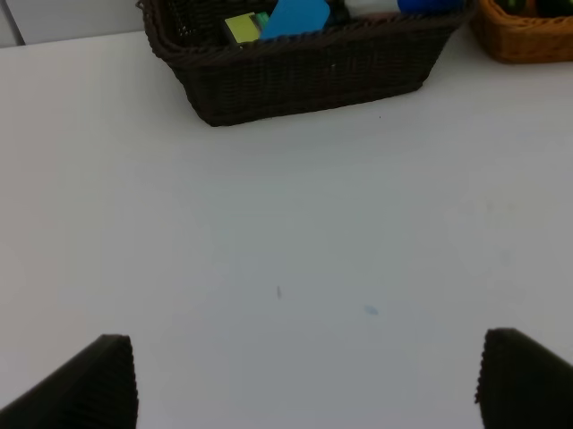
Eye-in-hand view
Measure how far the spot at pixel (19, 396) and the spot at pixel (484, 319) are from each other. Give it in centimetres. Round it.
Around 33 centimetres.
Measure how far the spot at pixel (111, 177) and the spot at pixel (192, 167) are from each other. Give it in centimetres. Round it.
Around 7 centimetres.
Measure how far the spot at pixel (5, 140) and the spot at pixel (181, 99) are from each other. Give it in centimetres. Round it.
Around 17 centimetres.
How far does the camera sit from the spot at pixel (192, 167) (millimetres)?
Its depth is about 493 millimetres.
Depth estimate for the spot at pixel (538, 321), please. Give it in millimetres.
It's roughly 400 millimetres from the lens.
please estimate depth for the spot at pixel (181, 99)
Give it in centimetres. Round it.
The depth is 55 centimetres.
